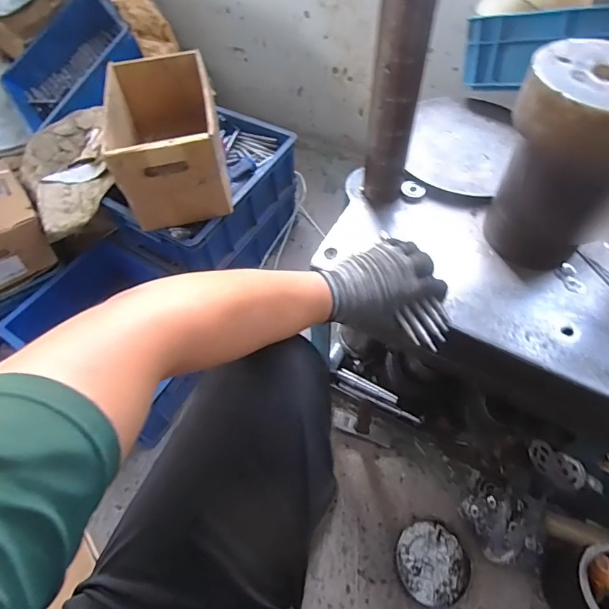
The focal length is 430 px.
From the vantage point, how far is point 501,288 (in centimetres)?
58.9

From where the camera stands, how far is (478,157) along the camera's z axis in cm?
69.1

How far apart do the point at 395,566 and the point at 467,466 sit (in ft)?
0.727

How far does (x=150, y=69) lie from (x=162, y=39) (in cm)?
34.1

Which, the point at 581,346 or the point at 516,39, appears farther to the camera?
the point at 516,39

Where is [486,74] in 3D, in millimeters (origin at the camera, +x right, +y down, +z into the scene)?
(324, -411, 713)

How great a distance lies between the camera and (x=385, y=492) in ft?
2.886

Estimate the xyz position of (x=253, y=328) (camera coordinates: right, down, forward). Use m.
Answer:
(-0.050, 0.019, 0.430)

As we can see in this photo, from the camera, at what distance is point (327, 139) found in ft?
4.445

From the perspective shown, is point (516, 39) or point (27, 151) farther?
point (27, 151)

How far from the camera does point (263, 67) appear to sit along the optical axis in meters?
1.271

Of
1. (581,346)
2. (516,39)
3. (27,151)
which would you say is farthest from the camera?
(27,151)

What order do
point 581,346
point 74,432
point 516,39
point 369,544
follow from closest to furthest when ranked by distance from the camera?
point 74,432 → point 581,346 → point 516,39 → point 369,544

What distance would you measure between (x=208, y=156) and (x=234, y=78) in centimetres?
76.0

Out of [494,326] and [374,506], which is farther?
[374,506]

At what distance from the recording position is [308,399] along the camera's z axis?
1.581 feet

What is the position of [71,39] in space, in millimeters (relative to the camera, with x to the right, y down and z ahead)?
(-689, -787, 1192)

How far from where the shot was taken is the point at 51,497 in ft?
0.806

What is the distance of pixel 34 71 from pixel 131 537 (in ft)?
4.336

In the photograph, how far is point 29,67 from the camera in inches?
46.70

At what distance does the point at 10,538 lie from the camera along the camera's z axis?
22.3 cm

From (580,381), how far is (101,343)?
1.687ft

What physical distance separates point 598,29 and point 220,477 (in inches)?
31.87
